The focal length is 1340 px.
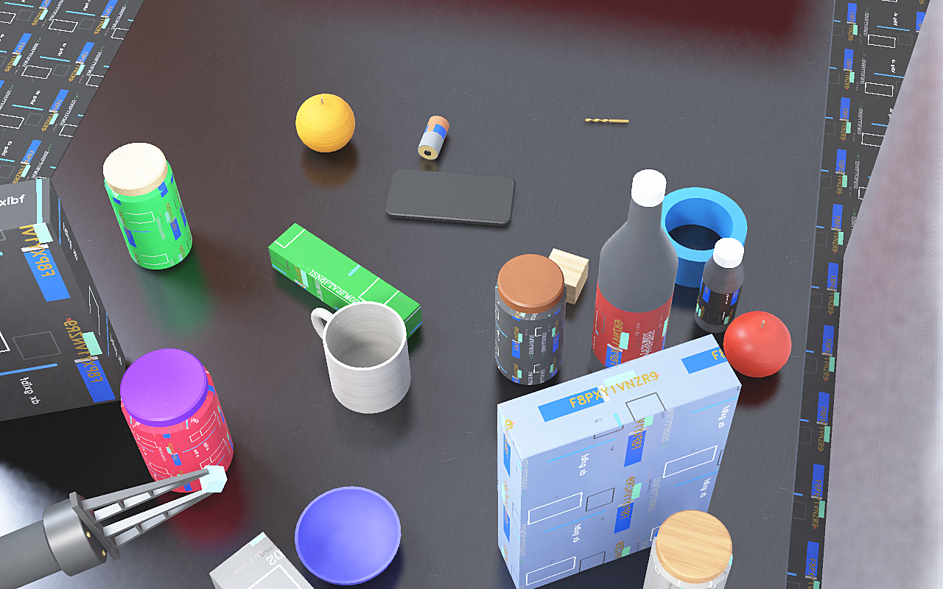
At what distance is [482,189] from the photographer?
159.0 centimetres

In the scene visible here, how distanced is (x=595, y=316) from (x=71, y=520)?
1.793ft

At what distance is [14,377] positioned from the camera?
136.6 cm

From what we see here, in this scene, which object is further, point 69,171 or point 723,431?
point 69,171

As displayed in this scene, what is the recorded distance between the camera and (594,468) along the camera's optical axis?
3.746ft

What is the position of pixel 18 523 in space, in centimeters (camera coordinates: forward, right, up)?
(135.4, -45.8, -23.1)

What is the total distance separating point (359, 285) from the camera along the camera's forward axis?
1472mm

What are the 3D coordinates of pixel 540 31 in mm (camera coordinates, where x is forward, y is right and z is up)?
(1759, 90, 346)

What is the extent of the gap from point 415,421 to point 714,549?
0.37 metres

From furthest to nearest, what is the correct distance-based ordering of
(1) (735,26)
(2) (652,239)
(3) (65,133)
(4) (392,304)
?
(3) (65,133)
(1) (735,26)
(4) (392,304)
(2) (652,239)

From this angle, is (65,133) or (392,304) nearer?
(392,304)

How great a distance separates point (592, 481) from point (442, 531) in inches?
9.30

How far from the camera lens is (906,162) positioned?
210.7 centimetres

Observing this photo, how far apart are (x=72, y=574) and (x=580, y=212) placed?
0.71 meters

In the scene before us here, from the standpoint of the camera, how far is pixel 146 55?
1746mm

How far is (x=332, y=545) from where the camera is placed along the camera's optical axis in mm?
1328

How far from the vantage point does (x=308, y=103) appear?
5.264 feet
